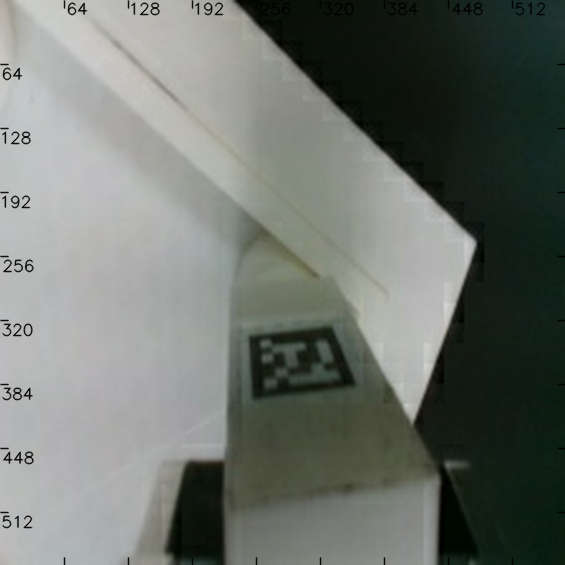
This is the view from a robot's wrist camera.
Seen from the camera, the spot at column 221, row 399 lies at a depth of 15.4 cm.
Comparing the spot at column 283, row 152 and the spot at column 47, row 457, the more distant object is the spot at column 47, row 457.
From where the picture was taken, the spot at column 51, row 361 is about 14.7 cm away.
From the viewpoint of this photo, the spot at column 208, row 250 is 14.4 cm away.
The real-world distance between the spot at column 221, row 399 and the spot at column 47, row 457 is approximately 6.8 cm.
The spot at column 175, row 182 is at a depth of 13.9 cm.
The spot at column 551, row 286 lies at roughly 15.9 cm from the camera.
